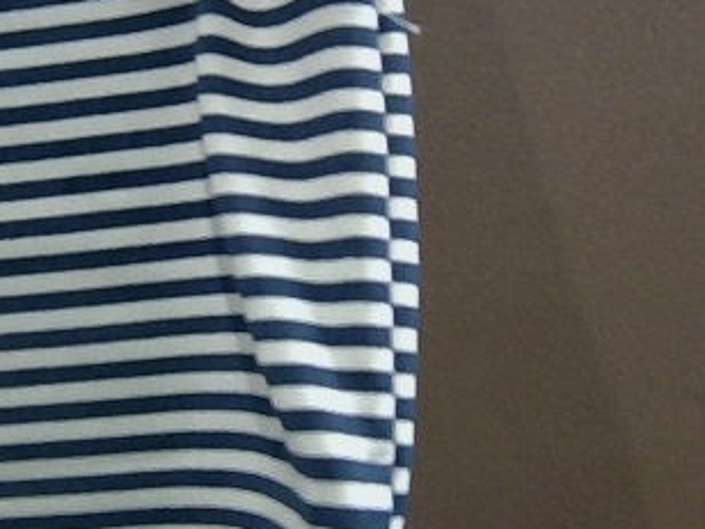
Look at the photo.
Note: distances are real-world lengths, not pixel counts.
The estimated distance from pixel (227, 88) to pixel (413, 127) is 1.2 inches.
Looking through the camera, pixel (374, 324) is about 6.3 inches away.
From the look of it, pixel (488, 49) is 6.8 inches from the camera.
The depth of pixel (241, 42) is 6.7 inches.
Measured from the camera, pixel (303, 108) is 6.5 inches away.
The actual distance between pixel (152, 56) and pixel (303, 108) is close to 1.1 inches.
The camera is separated from pixel (152, 56) by 6.8 inches.
